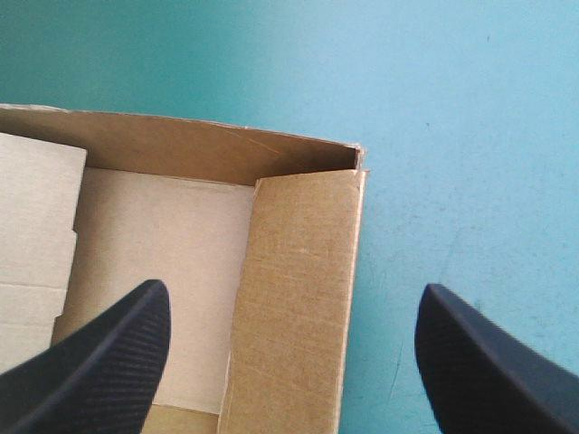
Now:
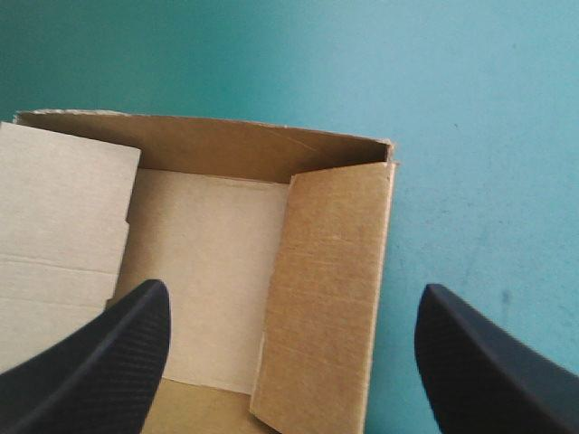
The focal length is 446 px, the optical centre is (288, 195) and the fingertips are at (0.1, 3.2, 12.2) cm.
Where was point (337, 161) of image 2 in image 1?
[304, 165]
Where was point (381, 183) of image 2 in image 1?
[350, 192]
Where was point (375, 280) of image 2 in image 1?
[346, 300]
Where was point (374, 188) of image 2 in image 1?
[344, 198]
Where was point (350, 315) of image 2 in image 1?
[319, 337]
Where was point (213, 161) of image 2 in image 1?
[169, 162]
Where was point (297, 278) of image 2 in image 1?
[263, 293]
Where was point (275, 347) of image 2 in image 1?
[242, 368]
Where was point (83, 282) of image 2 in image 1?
[28, 299]
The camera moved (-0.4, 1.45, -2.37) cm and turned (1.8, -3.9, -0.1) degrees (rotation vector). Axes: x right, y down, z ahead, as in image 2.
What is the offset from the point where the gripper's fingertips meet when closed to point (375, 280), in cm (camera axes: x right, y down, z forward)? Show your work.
In image 1: (346, 300)
Lens distortion: small
Without the rotation = (346, 300) rotated by (-1.8, 3.9, 0.1) degrees = (378, 316)
Disparity in y = 316 - 280 = 36 px
Pixels from centre = 316 - 195 = 121 px
Depth = (focal length * move down - pixels from centre * move ahead) / disparity = (446 * 1.45 - 121 * (-2.37)) / 36 = (646.7 - (-286.77)) / 36 = 933.47 / 36 = 25.9 cm
Right of the camera = (x - centre x) * depth / focal length = (375 - 288) * 25.9 / 446 = 5.1 cm
Down from the camera = (y - centre y) * depth / focal length = (280 - 195) * 25.9 / 446 = 4.9 cm
Offset = (right, down, depth) - fingertips = (5.1, 4.9, 25.9) - (0.1, 3.2, 12.2) = (5.0, 1.7, 13.7) cm
Between the fingers? no
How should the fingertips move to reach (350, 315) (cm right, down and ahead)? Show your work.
In image 1: (319, 337)
Lens distortion: small
Without the rotation = (319, 337) rotated by (-1.8, 3.9, 0.1) degrees = (350, 354)
Disparity in y = 354 - 315 = 39 px
Pixels from centre = 354 - 195 = 159 px
Depth = (focal length * move down - pixels from centre * move ahead) / disparity = (446 * 1.45 - 159 * (-2.37)) / 39 = (646.7 - (-376.83)) / 39 = 1023.53 / 39 = 26.2 cm
Right of the camera = (x - centre x) * depth / focal length = (350 - 288) * 26.2 / 446 = 3.6 cm
Down from the camera = (y - centre y) * depth / focal length = (315 - 195) * 26.2 / 446 = 7.0 cm
Offset = (right, down, depth) - fingertips = (3.6, 7.0, 26.2) - (0.1, 3.2, 12.2) = (3.5, 3.8, 14.0) cm
Between the fingers? no
